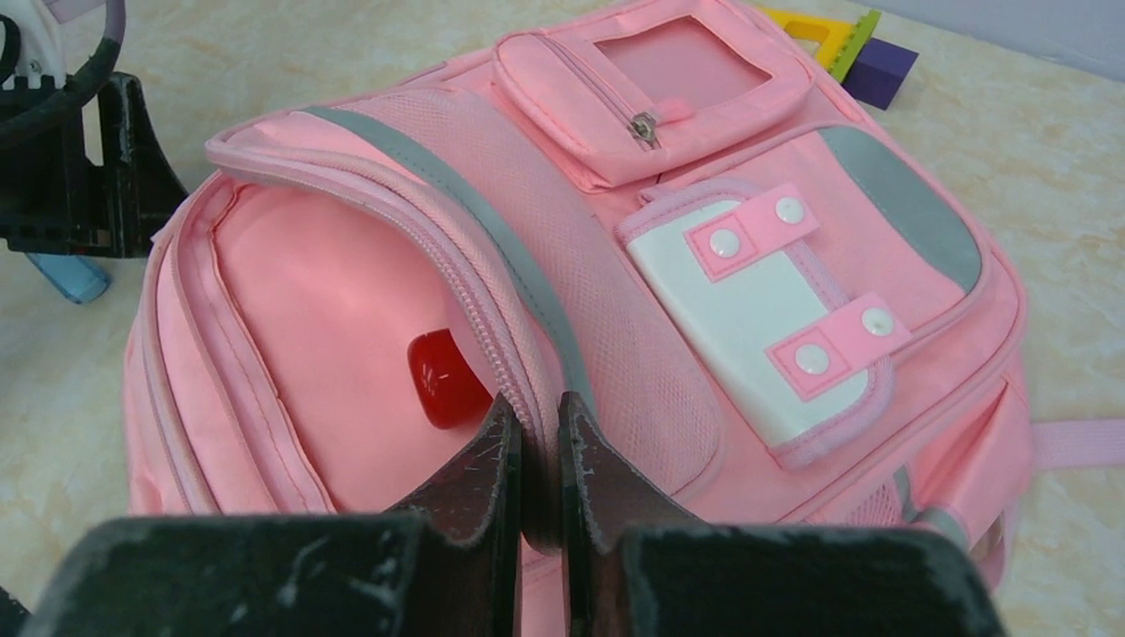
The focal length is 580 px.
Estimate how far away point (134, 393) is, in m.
0.238
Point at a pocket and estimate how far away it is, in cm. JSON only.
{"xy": [598, 76], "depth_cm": 28.1}
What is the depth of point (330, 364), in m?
0.223
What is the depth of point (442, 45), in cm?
50.2
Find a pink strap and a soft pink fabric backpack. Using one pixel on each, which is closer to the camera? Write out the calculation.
Pink strap: at (1076, 443), depth ≈ 33.2 cm
Soft pink fabric backpack: at (614, 215), depth ≈ 25.5 cm
Compare the depths: 25.5 < 33.2
Answer: soft pink fabric backpack
